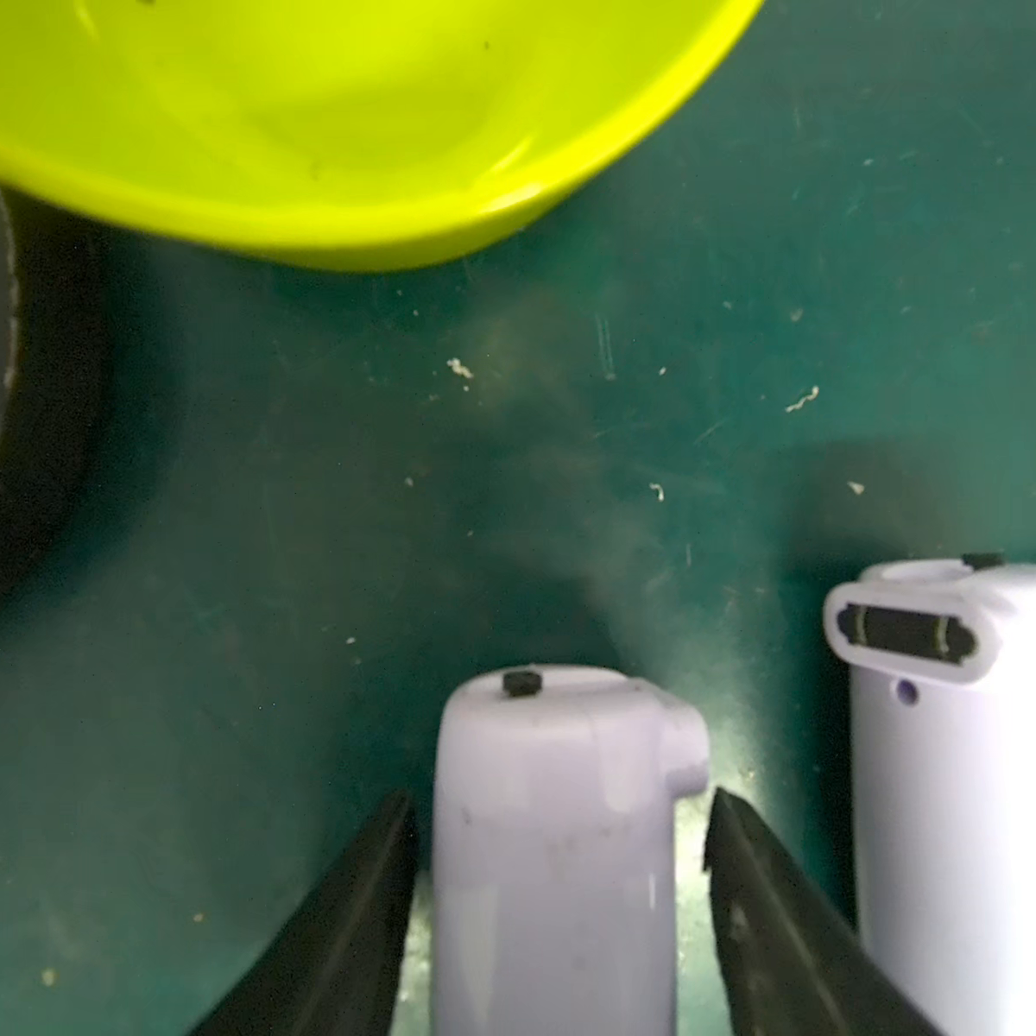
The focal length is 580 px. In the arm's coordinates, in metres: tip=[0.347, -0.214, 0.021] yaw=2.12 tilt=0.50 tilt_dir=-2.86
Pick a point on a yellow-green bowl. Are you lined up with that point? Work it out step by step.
Yellow-green bowl: at (343, 135)
Spot straight below the gripper: (562, 828)
Offset right in the image ≈ -0.036 m
Offset up in the image ≈ 0.106 m
Image right, in the arm's axes = (cos(yaw), sin(yaw)) = (cos(2.12), sin(2.12)) = (-0.522, 0.853)
Image up, in the arm's axes = (-sin(yaw), cos(yaw)) = (-0.853, -0.522)
Move = offset right · image right + offset up · image up = -0.036 · (-0.522, 0.853) + 0.106 · (-0.853, -0.522) = (-0.072, -0.086) m
Goal = tip + move = (0.347, -0.214) + (-0.072, -0.086) = (0.275, -0.300) m
Length of the move = √((-0.072)² + (-0.086)²) = 0.112 m
Lined up (within 0.02 m)? 0.112 ≥ 0.02, so no
